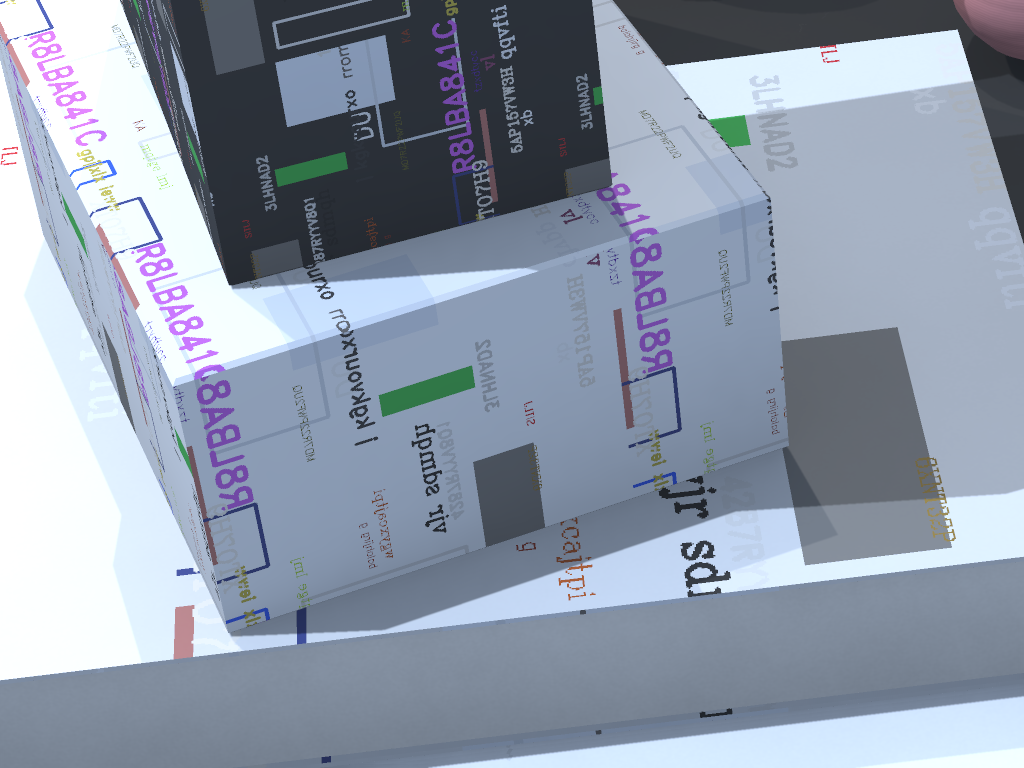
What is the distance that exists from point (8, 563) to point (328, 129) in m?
0.105

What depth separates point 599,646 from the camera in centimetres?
54.6

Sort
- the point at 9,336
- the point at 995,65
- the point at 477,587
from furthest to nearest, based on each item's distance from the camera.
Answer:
the point at 995,65 > the point at 9,336 > the point at 477,587

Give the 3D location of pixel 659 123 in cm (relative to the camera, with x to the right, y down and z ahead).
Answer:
(2.5, -4.4, 54.9)

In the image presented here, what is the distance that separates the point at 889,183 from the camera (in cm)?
62.2

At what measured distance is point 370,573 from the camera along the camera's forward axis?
21.49 inches

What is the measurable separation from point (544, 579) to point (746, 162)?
0.122m

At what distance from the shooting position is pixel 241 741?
555 millimetres

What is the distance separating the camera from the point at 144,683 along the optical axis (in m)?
0.545

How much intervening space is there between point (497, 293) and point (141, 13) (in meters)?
0.085

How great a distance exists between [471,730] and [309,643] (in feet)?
0.116

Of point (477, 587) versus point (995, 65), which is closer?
point (477, 587)

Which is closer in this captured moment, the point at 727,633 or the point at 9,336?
the point at 727,633

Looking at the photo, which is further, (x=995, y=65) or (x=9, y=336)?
(x=995, y=65)

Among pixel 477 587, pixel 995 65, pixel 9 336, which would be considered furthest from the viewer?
pixel 995 65

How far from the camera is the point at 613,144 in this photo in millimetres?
546

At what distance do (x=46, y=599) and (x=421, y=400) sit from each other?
78mm

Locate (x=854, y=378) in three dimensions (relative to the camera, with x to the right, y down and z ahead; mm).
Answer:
(61, -1, 577)

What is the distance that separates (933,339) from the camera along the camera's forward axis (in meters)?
0.583

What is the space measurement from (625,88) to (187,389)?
0.100 meters

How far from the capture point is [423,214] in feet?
1.733

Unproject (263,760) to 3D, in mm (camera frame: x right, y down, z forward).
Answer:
(-43, 64, 558)

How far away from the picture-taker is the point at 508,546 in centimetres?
55.3
